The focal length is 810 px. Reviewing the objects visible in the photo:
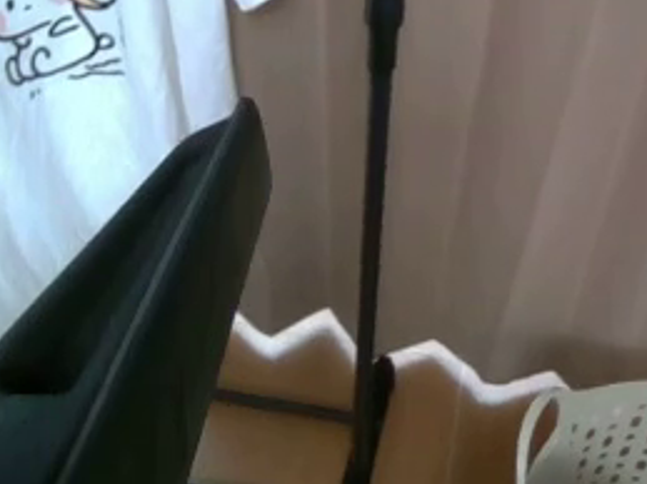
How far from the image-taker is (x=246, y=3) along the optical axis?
0.87 metres

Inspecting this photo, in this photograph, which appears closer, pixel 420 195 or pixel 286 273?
pixel 420 195

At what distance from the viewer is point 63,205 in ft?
3.25

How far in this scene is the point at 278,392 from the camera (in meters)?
1.41

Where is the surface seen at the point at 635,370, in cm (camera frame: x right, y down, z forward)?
(51.6, 21.7, 129.9)

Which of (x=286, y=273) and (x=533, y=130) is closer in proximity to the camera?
(x=533, y=130)

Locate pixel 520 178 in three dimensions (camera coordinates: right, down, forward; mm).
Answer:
(264, -84, 1064)

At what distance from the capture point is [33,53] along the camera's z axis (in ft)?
2.85

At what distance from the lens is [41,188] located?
94.7cm

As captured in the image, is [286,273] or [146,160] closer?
[146,160]

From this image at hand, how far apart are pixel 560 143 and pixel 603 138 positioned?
0.06 m

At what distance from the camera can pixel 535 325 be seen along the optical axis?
127.4cm

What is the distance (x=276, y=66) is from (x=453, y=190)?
0.31 meters

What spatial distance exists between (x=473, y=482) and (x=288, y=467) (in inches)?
11.22

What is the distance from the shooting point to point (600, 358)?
129.6 centimetres

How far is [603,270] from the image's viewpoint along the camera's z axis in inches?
45.54

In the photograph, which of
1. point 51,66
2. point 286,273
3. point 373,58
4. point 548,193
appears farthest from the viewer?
point 286,273

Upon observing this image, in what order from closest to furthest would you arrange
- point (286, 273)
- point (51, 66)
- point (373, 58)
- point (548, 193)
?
1. point (373, 58)
2. point (51, 66)
3. point (548, 193)
4. point (286, 273)

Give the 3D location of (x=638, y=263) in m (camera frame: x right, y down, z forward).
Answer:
(0.450, 0.033, 1.115)

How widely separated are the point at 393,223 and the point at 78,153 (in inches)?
16.93

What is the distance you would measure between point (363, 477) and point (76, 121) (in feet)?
2.16

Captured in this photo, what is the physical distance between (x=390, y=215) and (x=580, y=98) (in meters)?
0.35

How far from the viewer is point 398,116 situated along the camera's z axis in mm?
1035
